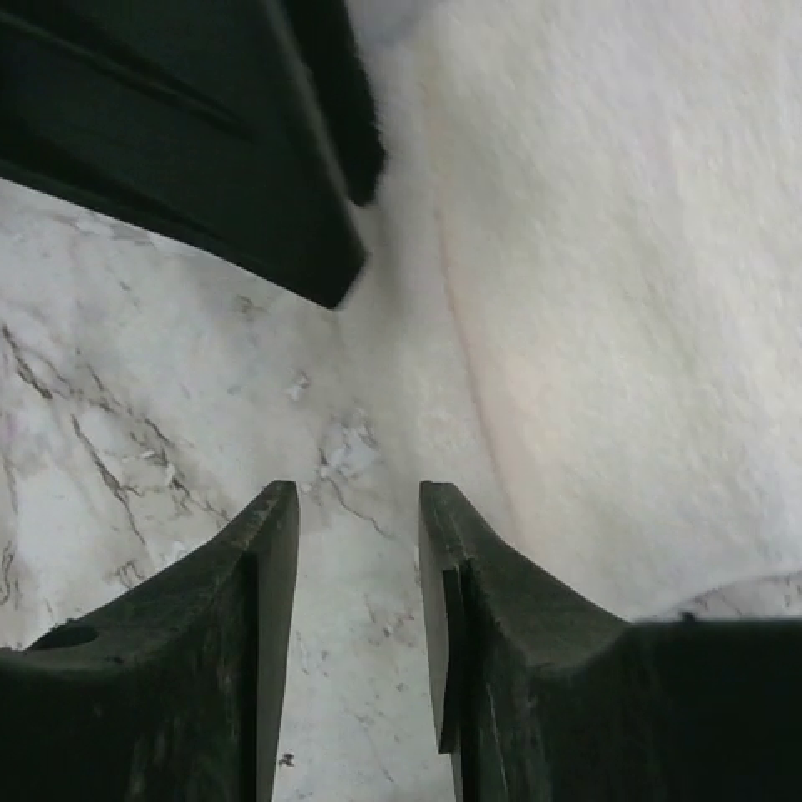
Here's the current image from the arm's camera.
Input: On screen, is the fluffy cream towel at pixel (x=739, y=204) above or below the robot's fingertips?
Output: Above.
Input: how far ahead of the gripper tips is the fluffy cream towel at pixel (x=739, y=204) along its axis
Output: Approximately 62 mm.
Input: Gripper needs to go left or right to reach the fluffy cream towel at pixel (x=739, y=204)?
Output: Right.
